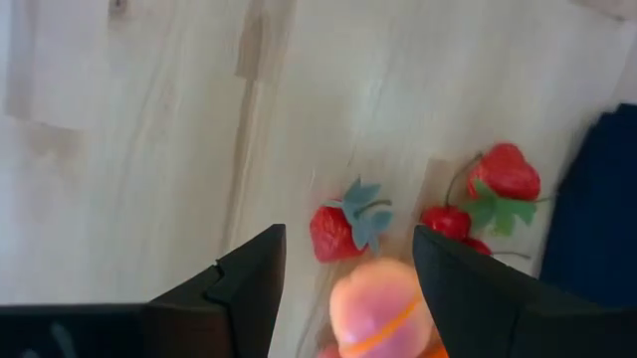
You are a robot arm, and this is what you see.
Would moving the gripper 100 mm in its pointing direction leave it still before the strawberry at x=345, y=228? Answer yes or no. No
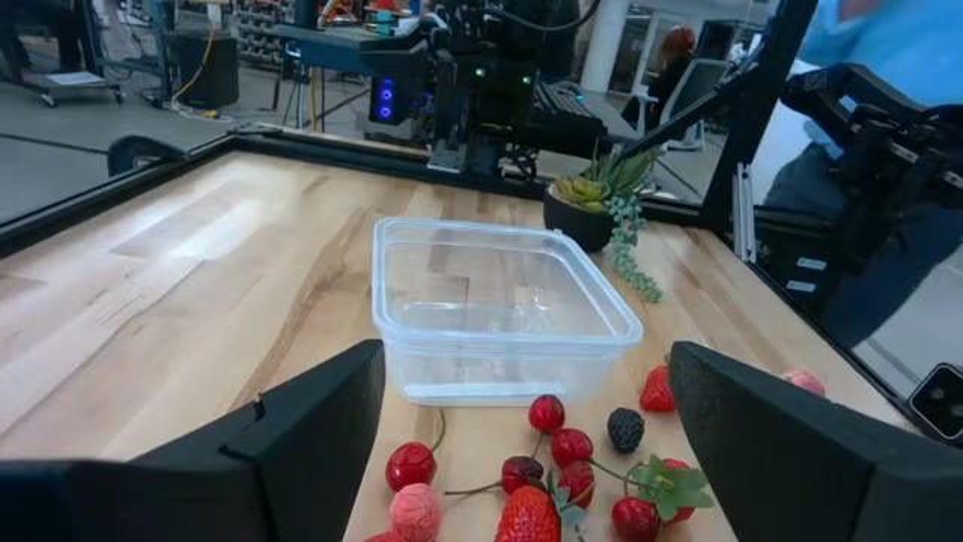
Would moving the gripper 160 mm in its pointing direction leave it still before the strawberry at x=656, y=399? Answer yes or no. Yes
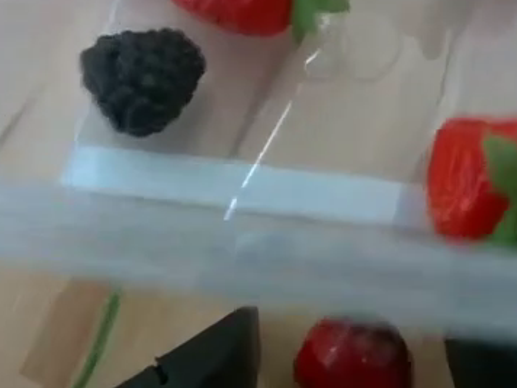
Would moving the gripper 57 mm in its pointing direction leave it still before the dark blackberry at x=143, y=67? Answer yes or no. No
